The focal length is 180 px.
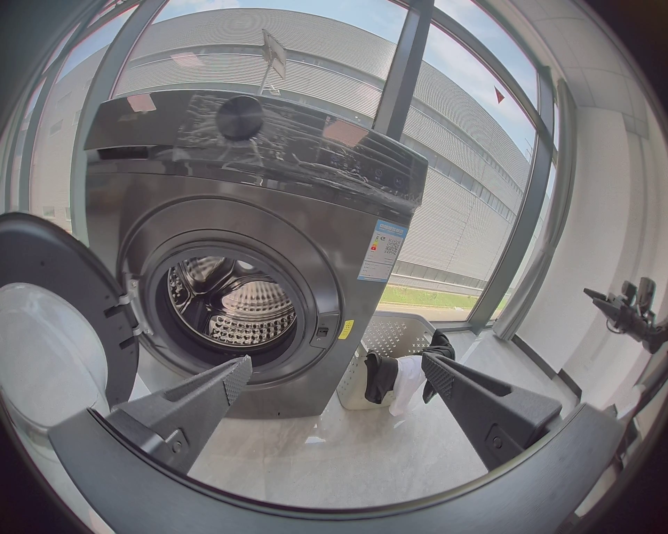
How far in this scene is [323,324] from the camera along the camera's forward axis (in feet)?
1.22

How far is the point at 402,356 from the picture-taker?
834 millimetres

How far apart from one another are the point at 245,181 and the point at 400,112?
71.7 centimetres

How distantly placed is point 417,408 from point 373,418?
0.807 feet

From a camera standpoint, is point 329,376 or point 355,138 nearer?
point 355,138

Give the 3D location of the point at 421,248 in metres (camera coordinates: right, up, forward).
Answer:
(0.522, 0.105, 1.012)

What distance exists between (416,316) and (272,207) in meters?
0.79

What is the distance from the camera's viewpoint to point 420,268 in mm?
1081

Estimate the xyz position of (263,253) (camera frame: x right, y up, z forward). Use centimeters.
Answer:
(-10.9, 2.1, 27.5)

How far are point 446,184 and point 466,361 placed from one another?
4.051 feet

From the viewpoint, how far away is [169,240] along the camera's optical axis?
22.2cm

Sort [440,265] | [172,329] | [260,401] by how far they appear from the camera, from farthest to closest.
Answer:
[440,265] → [260,401] → [172,329]

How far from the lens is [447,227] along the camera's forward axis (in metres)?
0.99

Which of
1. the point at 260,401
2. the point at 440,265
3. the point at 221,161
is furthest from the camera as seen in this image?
the point at 440,265

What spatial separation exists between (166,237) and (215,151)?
155 millimetres

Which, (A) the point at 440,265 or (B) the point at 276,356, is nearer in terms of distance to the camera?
(B) the point at 276,356

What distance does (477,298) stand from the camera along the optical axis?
1437mm

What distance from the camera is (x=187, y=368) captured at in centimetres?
33.3

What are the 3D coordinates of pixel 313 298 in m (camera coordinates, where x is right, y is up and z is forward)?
(-0.038, -0.060, 0.336)

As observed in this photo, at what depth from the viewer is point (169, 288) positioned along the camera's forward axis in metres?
0.31

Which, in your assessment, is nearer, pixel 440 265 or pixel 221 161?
pixel 221 161

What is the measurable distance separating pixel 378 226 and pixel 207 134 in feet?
0.94

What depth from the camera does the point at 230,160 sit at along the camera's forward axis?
0.636 ft
